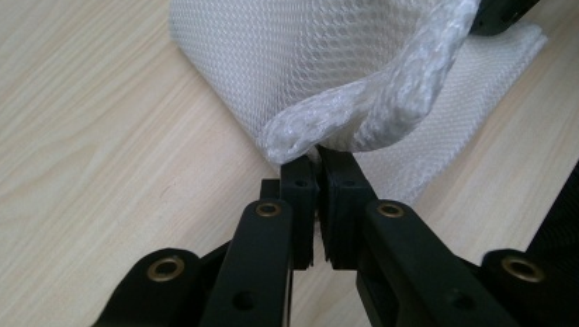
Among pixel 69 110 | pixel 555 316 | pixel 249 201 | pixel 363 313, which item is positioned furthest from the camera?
pixel 69 110

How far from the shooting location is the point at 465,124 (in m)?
0.182

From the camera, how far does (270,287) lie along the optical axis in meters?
0.053

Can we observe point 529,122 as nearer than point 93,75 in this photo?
Yes

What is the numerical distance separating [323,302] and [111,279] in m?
0.120

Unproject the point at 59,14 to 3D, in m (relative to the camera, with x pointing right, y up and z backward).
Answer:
(-0.175, 0.114, -0.232)

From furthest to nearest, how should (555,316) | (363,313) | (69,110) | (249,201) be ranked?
(69,110) → (249,201) → (363,313) → (555,316)

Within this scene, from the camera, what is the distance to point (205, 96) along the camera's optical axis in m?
0.204

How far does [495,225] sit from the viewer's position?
0.557ft

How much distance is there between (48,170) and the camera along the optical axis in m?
0.194

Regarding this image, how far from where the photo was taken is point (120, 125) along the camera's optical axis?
0.660ft

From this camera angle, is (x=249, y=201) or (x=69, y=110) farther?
(x=69, y=110)

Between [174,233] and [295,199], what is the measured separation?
0.396ft

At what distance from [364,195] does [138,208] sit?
0.153 metres

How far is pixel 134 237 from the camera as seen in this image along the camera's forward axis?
17.8cm

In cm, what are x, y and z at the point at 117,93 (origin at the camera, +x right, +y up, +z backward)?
(-11.8, 4.8, -20.9)

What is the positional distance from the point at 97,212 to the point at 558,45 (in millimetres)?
318

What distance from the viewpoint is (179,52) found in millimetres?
216

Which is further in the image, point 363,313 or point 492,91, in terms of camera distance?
point 492,91

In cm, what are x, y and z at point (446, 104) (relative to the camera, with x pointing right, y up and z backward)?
(9.7, 3.7, -18.8)

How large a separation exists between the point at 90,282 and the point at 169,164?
0.260ft

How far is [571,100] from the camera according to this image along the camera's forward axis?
0.627ft
